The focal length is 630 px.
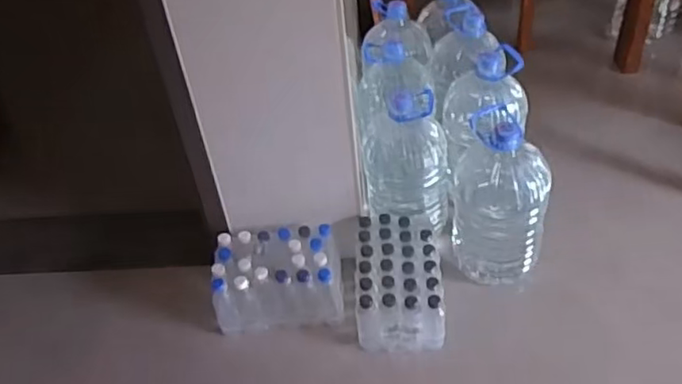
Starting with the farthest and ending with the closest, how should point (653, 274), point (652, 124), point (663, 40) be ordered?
point (663, 40), point (652, 124), point (653, 274)

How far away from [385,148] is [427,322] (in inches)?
19.52

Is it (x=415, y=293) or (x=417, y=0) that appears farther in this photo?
(x=417, y=0)

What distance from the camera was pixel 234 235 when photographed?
1.702 meters

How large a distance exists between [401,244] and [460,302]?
31.0 centimetres

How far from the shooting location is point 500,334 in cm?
175.0

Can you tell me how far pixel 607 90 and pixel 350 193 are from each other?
4.821ft

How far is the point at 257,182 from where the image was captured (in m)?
1.642

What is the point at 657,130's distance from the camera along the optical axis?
211.9cm

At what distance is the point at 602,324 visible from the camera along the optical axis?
167.2 cm

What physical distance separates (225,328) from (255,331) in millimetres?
80

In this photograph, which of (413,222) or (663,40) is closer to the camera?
(413,222)

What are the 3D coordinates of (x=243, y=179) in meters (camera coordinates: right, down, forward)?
(-0.254, -0.032, 1.634)

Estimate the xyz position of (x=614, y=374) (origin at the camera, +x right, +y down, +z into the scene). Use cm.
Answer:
(69.3, 46.1, 159.8)

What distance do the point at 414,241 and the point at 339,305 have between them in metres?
0.255

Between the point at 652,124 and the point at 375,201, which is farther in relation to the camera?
the point at 652,124

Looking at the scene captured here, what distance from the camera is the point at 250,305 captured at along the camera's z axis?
1.601 meters

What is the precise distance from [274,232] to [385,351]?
42.9cm

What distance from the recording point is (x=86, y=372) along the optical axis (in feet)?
5.096

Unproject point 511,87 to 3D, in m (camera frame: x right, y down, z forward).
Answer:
(0.466, -0.286, 1.728)

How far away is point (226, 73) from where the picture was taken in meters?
1.468

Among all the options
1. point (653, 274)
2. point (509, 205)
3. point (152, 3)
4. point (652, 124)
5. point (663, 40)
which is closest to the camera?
point (152, 3)

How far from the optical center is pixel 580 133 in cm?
217.2
